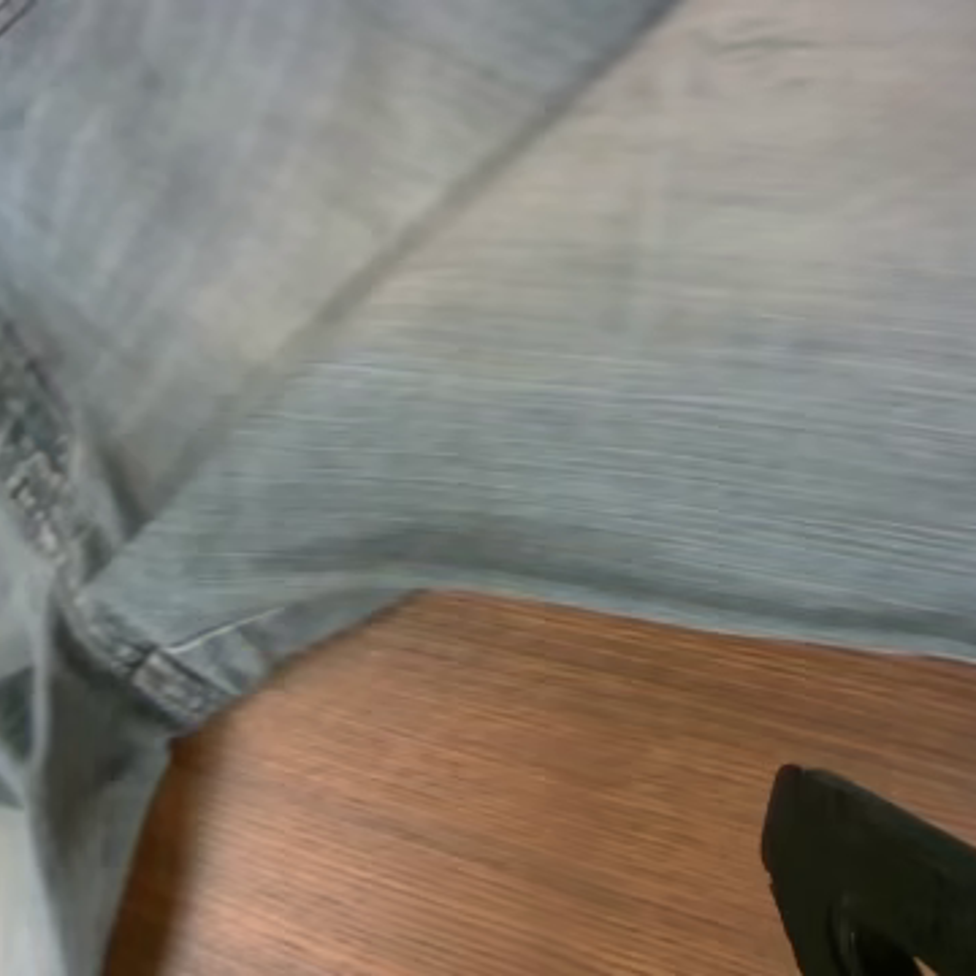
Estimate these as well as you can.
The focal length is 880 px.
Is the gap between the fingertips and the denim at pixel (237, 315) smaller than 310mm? yep
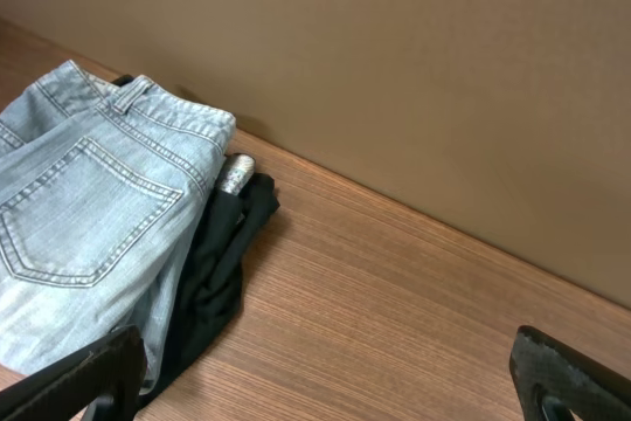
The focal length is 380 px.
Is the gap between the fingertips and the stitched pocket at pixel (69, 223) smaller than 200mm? nope
